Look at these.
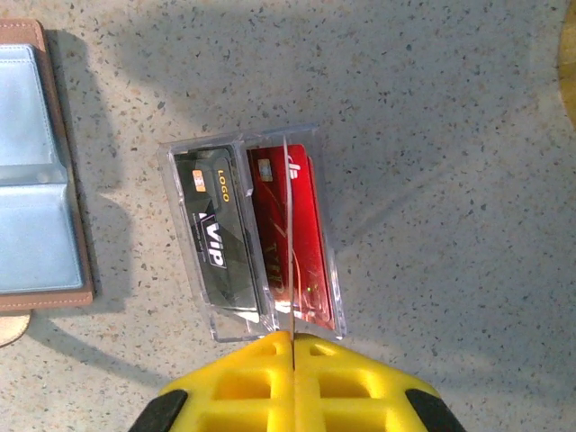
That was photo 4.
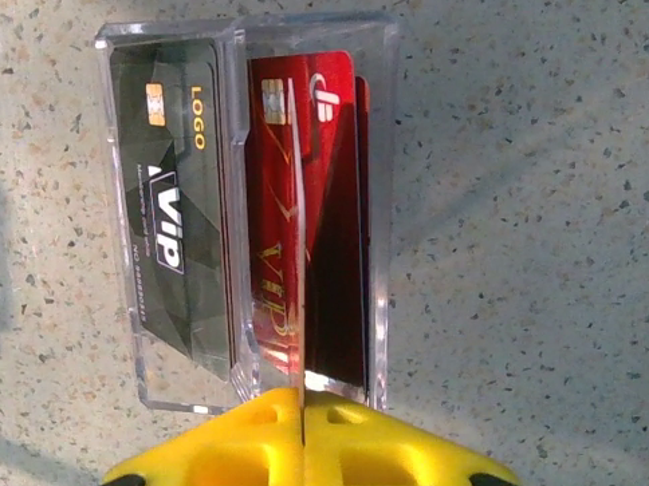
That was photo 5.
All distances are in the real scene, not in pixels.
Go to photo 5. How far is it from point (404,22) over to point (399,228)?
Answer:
Roughly 67mm.
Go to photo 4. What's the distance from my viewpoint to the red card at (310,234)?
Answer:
Approximately 156mm.
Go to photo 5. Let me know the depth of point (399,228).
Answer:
Roughly 184mm.
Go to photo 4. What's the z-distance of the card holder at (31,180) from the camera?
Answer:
Looks like 190mm.
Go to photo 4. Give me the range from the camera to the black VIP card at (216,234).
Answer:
I'd estimate 182mm.
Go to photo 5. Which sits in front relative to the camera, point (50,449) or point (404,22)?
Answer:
Pretty sure it's point (404,22).
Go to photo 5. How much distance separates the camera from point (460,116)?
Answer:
The camera is 173mm from point (460,116).
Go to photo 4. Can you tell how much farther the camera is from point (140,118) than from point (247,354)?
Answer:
It's 120mm farther away.
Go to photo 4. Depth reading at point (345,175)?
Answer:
Depth: 214mm.
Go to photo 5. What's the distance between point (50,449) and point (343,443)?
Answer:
I'd say 183mm.
